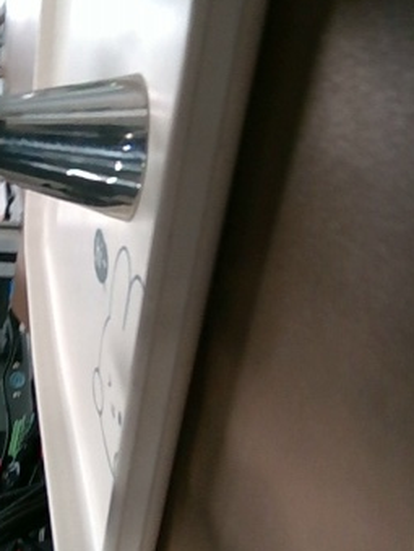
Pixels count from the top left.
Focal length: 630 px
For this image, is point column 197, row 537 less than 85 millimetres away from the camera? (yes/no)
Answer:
No.
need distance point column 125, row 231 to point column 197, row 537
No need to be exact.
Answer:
Around 86 millimetres.
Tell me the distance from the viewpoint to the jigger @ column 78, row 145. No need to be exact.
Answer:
Around 158 millimetres.
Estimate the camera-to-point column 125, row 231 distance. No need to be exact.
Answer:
Around 179 millimetres.
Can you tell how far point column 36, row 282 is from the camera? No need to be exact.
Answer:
Around 351 millimetres.
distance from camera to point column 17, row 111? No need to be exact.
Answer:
Around 158 millimetres.
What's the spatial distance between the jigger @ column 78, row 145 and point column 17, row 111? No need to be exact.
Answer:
Around 19 millimetres.
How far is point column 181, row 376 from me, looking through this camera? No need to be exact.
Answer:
Around 116 millimetres.
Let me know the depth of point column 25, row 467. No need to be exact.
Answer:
Around 384 millimetres.
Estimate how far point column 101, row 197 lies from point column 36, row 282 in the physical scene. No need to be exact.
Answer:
Around 197 millimetres.
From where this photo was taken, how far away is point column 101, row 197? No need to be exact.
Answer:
Around 167 millimetres.
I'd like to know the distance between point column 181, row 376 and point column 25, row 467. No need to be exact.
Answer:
Around 306 millimetres.
